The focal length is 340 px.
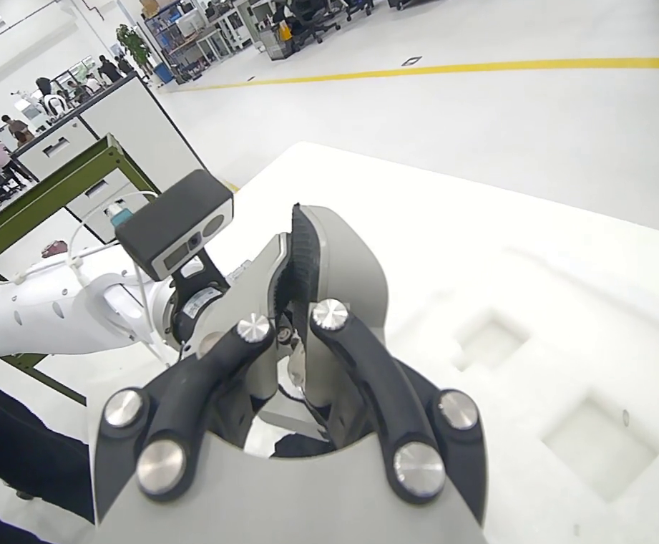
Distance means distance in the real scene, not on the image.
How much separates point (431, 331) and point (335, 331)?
24.1 centimetres

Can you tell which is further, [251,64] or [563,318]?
[251,64]

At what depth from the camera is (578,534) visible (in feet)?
0.651

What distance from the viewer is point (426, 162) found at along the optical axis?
1.553 meters

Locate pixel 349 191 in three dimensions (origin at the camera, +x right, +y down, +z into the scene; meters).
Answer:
(0.029, -0.128, 0.555)

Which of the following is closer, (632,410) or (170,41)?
(632,410)

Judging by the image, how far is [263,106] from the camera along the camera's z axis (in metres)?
3.431

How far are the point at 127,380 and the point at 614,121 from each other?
1.672 meters

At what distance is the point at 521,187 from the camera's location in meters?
1.218

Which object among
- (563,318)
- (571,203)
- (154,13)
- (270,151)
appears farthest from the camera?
(154,13)

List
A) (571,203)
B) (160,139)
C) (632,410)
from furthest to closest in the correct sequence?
1. (160,139)
2. (571,203)
3. (632,410)

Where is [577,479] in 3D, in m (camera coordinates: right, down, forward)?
(0.147, 0.124, 0.213)

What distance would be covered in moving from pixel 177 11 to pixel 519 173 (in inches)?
247.58

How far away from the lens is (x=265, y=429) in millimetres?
356

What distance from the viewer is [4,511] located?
1.202 metres

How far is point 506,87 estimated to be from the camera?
1.642 metres

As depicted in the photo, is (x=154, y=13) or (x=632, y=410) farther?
(x=154, y=13)

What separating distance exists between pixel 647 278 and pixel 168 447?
1.227 ft

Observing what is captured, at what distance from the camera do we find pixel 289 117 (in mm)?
2817

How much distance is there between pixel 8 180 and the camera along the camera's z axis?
14.103 ft

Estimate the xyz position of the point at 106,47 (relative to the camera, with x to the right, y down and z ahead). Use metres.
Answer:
(-3.831, -3.810, 5.124)

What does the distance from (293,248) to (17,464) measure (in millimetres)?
817

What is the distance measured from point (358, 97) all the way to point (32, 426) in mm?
2497
